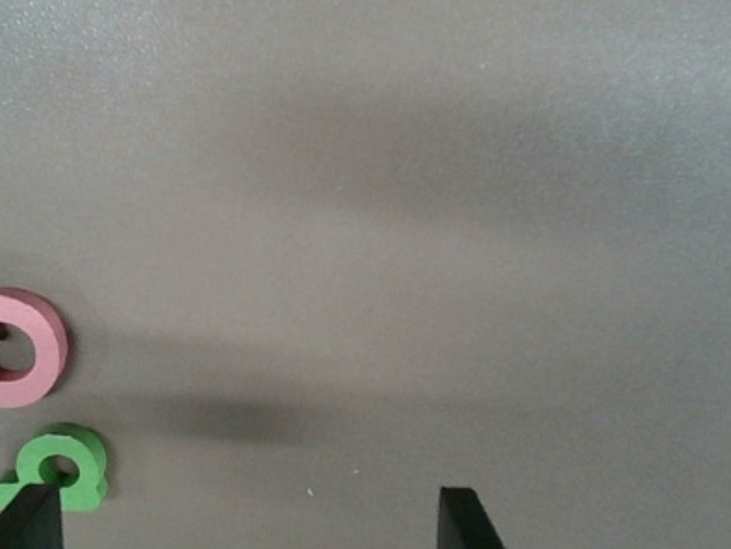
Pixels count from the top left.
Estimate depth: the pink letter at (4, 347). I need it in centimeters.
It's roughly 19.3 cm from the lens.
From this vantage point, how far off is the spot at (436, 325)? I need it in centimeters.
20.2 cm.
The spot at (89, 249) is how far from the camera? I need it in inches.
Estimated at 7.4 in.
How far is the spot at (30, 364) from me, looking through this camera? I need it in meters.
The camera is 0.195 m from the spot at (30, 364).
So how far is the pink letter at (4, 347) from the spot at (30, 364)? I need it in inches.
About 0.3 in apart.
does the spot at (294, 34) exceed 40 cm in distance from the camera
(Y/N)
N
